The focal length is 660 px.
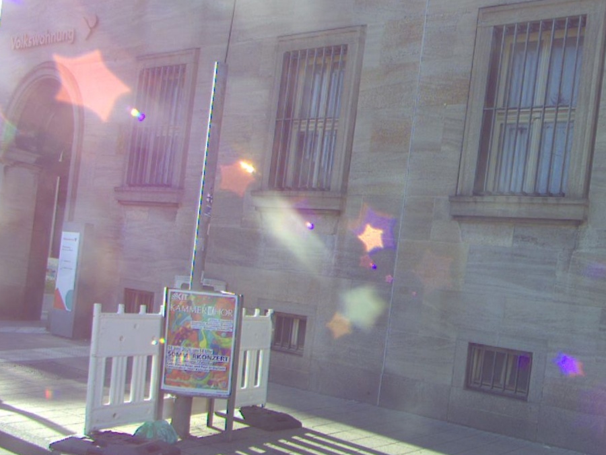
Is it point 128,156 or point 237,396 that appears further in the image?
point 128,156

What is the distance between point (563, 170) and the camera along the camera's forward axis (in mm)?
7042

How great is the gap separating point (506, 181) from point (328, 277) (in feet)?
8.84

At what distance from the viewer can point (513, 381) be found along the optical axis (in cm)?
728

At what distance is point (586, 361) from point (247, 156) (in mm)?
5900

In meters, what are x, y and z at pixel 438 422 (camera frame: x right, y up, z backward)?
(1.54, -2.17, -7.43)

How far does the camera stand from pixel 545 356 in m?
6.79

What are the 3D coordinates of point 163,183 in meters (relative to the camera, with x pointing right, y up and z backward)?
(-2.19, 0.66, -11.69)

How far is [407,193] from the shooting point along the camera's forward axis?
8.35m

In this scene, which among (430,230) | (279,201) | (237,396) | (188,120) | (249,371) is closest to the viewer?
(237,396)

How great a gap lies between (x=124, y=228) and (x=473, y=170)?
22.1 ft

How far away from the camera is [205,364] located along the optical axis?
5.99 meters

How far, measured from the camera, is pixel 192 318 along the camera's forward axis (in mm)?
6033

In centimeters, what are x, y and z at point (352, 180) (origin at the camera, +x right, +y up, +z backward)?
(67, 60, -900)

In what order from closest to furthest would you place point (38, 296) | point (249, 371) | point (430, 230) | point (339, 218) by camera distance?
point (249, 371)
point (430, 230)
point (339, 218)
point (38, 296)

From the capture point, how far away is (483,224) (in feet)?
24.8

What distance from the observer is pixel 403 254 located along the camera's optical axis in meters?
8.25

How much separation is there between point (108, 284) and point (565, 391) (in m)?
8.43

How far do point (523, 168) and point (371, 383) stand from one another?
10.4ft

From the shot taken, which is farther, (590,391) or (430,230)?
(430,230)

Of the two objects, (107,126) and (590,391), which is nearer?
(590,391)

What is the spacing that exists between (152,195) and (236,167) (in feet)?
6.02

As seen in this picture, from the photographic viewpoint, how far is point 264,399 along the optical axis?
7.16m
